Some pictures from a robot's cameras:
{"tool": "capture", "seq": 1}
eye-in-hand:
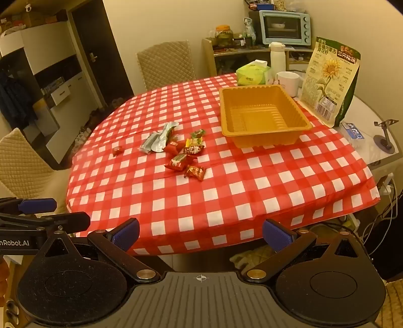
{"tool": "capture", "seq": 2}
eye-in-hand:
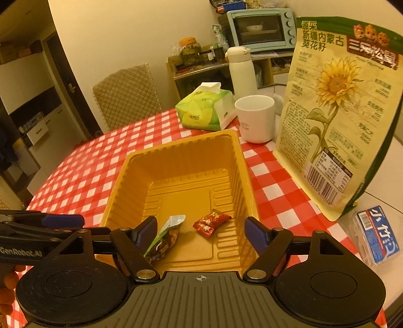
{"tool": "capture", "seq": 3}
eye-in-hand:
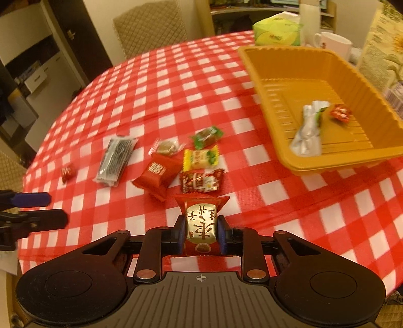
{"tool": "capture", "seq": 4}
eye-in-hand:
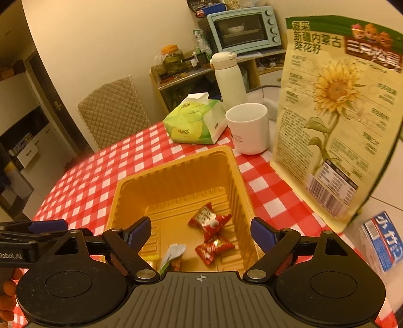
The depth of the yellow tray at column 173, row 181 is 0.332 metres.
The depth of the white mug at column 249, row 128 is 0.325 metres.
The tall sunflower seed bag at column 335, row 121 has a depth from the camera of 0.178 metres.
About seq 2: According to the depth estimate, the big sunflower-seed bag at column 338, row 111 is 0.183 metres from the camera.
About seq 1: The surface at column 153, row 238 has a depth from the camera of 0.344 metres.
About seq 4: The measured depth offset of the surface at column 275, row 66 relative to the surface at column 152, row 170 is 0.683 metres.
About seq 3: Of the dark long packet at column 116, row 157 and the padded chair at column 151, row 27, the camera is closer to the dark long packet.
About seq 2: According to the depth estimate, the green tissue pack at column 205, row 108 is 0.432 metres from the camera.
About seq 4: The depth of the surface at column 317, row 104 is 0.200 metres.
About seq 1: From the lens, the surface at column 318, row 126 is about 0.466 metres away.
